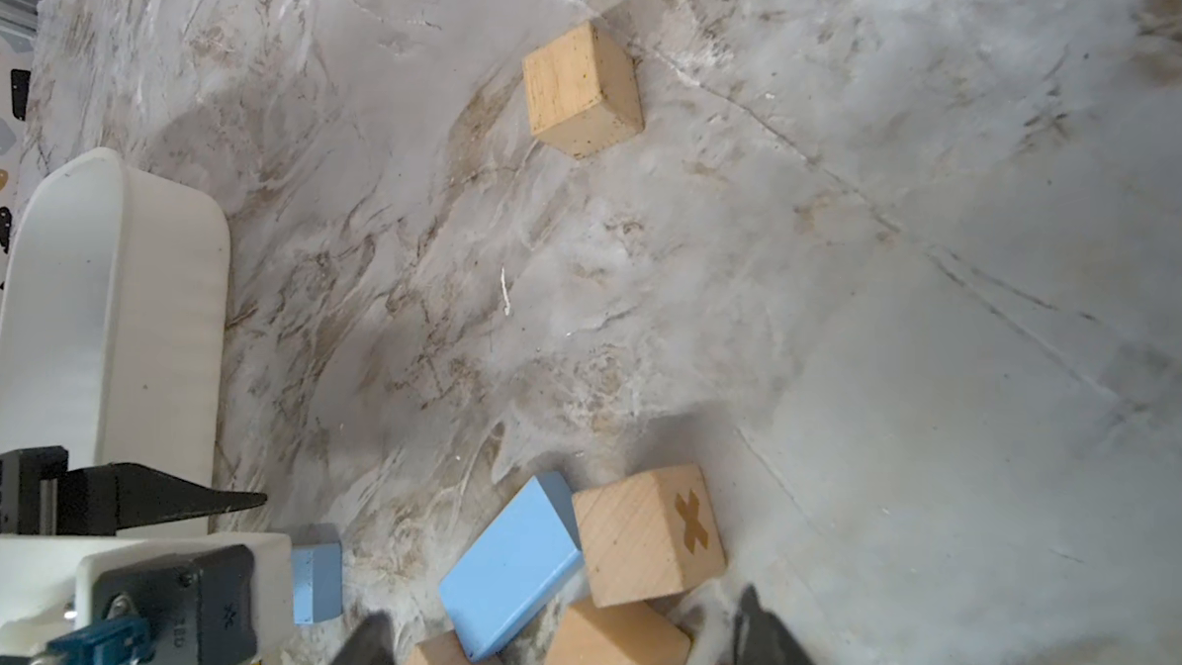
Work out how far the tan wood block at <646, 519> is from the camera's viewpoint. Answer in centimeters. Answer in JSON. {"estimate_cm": 18.3}
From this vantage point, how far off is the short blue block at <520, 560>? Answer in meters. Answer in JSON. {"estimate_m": 0.225}
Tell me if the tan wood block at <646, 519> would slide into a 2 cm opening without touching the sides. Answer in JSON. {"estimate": false}
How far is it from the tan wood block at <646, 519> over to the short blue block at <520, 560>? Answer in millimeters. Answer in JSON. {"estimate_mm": 63}
